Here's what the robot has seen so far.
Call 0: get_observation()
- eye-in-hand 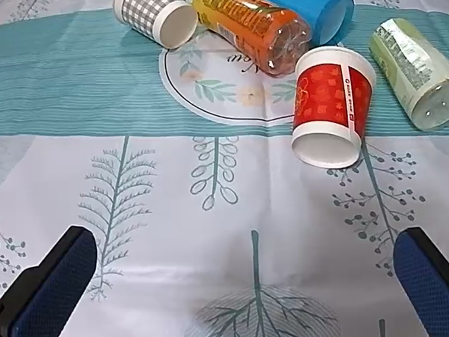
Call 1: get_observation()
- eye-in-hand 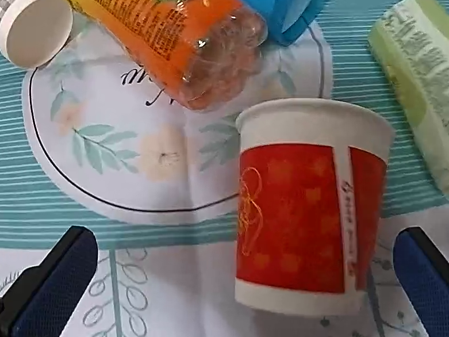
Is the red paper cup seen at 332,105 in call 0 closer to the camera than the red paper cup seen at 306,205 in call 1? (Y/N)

N

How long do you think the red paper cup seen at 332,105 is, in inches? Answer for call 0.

3.8

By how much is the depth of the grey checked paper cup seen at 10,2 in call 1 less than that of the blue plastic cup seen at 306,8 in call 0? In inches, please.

7.0

